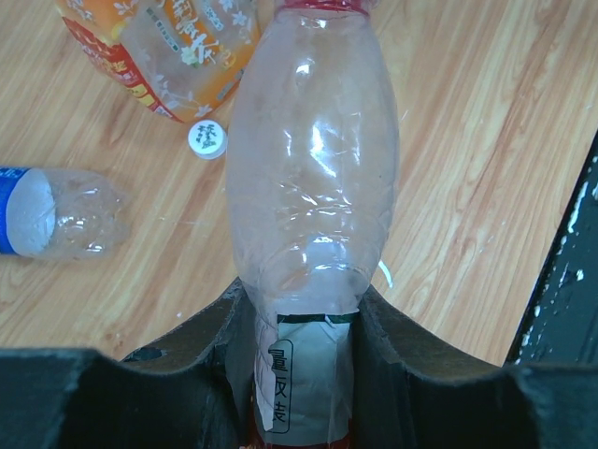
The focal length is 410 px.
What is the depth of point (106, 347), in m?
0.31
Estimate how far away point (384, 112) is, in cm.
11.6
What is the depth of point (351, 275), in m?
0.10
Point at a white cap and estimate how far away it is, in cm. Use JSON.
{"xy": [207, 139], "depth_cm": 32.1}
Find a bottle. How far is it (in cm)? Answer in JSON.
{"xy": [28, 212], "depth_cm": 27.5}
